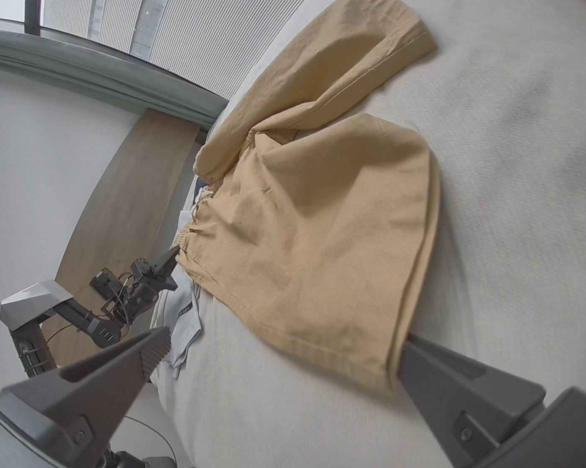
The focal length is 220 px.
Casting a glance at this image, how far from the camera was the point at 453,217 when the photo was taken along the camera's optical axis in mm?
101

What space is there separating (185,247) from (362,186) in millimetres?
379

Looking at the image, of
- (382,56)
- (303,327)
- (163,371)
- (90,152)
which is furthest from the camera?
(90,152)

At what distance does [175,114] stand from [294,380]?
1.533 meters

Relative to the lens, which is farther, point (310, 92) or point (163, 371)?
point (163, 371)

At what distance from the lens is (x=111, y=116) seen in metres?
0.990

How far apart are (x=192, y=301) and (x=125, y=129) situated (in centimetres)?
132.3

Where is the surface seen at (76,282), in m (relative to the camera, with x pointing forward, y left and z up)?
(0.645, 0.902, -0.220)

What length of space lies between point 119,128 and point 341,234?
5.118 feet

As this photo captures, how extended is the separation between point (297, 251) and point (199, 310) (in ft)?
0.958

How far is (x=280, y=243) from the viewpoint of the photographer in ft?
0.668

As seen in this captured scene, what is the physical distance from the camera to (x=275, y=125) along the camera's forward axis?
0.828ft

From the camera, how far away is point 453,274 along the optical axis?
94 millimetres

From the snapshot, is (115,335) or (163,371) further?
(163,371)

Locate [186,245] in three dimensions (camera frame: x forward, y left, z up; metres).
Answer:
(0.404, 0.213, -0.026)

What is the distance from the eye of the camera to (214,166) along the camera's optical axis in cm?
39.2

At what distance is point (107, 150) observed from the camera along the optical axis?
3.022 ft

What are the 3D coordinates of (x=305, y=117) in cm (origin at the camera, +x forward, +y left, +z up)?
(21.8, -1.5, 12.6)

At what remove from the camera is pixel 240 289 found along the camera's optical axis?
0.257 meters

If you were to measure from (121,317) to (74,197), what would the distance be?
2.886 ft

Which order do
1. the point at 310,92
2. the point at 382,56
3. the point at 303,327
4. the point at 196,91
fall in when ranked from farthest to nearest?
the point at 196,91 → the point at 310,92 → the point at 382,56 → the point at 303,327

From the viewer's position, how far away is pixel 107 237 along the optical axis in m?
0.781

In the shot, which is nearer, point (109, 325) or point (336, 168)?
point (336, 168)
